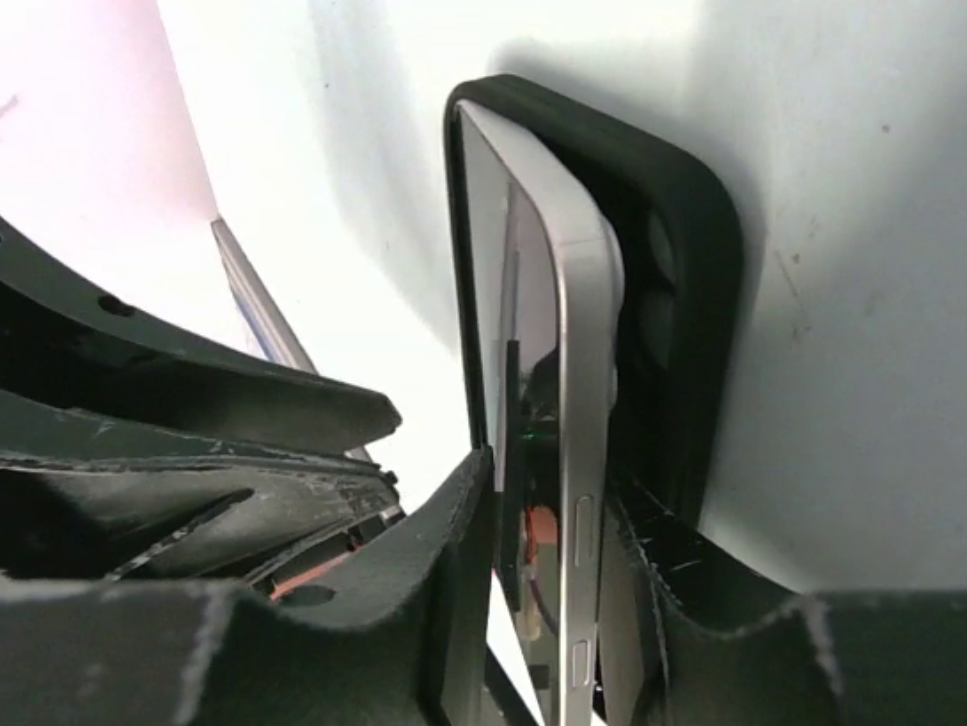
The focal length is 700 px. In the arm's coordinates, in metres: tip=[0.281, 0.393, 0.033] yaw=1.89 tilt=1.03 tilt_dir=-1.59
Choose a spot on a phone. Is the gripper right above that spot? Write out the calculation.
Phone: pixel (547, 270)
Going straight down, the gripper lands at: (601, 436)
Offset right in the picture ≈ 0.018 m, ignoring height (the point only appears left of the landing spot because of the viewpoint)
Offset up in the picture ≈ 0.053 m
Picture right, in the arm's axes = (cos(yaw), sin(yaw)) = (cos(1.89), sin(1.89)) = (-0.314, 0.949)
Picture up, in the arm's axes = (-sin(yaw), cos(yaw)) = (-0.949, -0.314)
Move = offset right · picture right + offset up · picture up = 0.018 · (-0.314, 0.949) + 0.053 · (-0.949, -0.314) = (-0.056, 0.000) m
New position = tip + move = (0.281, 0.393) + (-0.056, 0.000) = (0.225, 0.393) m
Length of the move = √((-0.056)² + 0.000²) = 0.056 m
Lined up (within 0.02 m)? 0.056 ≥ 0.02, so no
